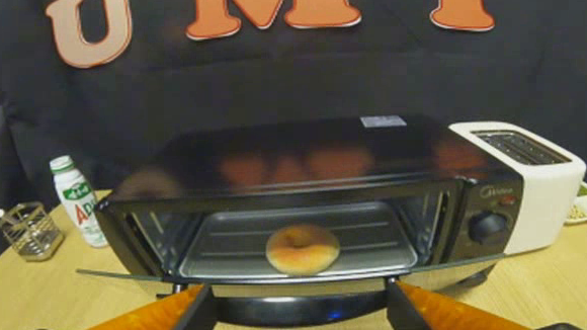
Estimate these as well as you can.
- the depth at the black toaster oven seen at (x=314, y=204)?
- The black toaster oven seen at (x=314, y=204) sits about 24.0 cm away.
- For this photo, is the small white bottle seen at (x=77, y=200) or the white slot toaster seen at (x=534, y=184) closer to the camera?
- The closer one is the white slot toaster.
- the round golden bun seen at (x=303, y=249) or the spot at (x=522, y=86) nearer to camera
- The closer one is the round golden bun seen at (x=303, y=249).
- Depth of the spot at (x=387, y=141) from the viewer?
- 34.4 cm or so.
- Range to the spot at (x=418, y=106)?
- 69.9 cm from the camera.
- How far off is the spot at (x=37, y=89) from the white slot toaster seen at (x=534, y=184)?
- It's about 112.1 cm.
